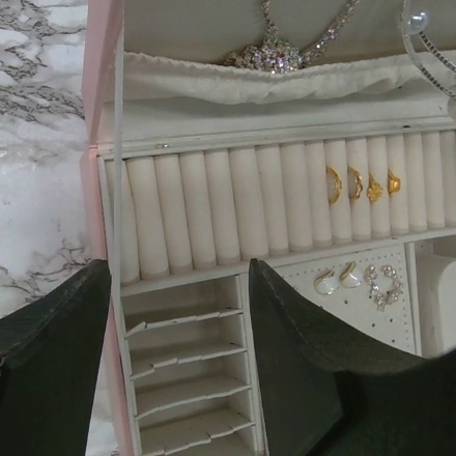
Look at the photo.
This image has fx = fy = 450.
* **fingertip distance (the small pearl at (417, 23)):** 13.5cm
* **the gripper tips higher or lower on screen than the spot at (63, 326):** higher
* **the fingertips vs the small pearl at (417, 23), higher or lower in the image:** lower
